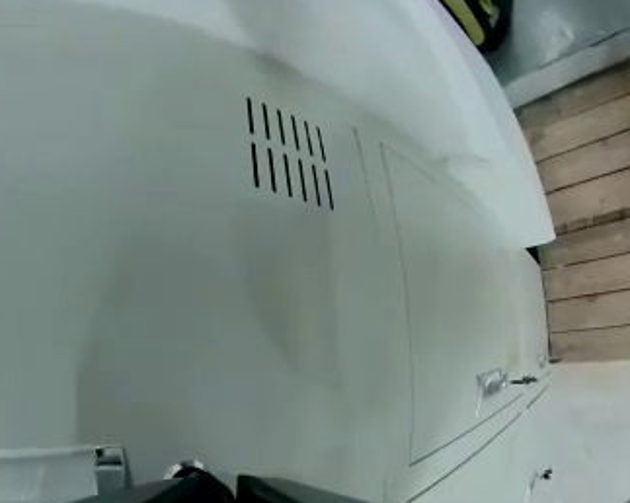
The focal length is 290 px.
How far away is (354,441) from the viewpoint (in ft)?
0.549

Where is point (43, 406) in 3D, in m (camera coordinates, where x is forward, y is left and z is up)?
(0.066, 0.096, -0.052)

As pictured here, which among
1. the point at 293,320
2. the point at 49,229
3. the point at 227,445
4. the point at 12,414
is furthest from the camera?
the point at 293,320

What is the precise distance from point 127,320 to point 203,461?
0.238 ft

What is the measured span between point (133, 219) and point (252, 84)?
131 millimetres

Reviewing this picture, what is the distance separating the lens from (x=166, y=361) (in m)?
0.105

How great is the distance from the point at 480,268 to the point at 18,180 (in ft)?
1.533

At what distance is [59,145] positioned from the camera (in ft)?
0.332

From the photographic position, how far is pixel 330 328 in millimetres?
176

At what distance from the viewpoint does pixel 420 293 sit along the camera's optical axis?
26.3 cm

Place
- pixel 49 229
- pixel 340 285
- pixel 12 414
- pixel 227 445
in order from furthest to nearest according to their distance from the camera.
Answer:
1. pixel 340 285
2. pixel 227 445
3. pixel 49 229
4. pixel 12 414

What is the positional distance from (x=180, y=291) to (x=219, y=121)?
103 mm

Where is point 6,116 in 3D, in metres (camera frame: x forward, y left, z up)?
(0.088, 0.127, 0.074)

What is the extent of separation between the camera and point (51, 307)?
0.081 m

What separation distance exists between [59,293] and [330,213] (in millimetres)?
164

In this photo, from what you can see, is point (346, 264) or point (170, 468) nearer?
point (170, 468)

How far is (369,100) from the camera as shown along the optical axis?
282 mm

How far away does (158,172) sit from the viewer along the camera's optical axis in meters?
0.130

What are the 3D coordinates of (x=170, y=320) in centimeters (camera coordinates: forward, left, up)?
(11.2, 6.0, -2.8)

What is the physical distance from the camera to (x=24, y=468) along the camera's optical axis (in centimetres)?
5.2

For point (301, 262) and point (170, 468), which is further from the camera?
point (301, 262)

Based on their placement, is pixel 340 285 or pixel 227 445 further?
pixel 340 285

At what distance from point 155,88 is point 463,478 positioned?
45.1 cm
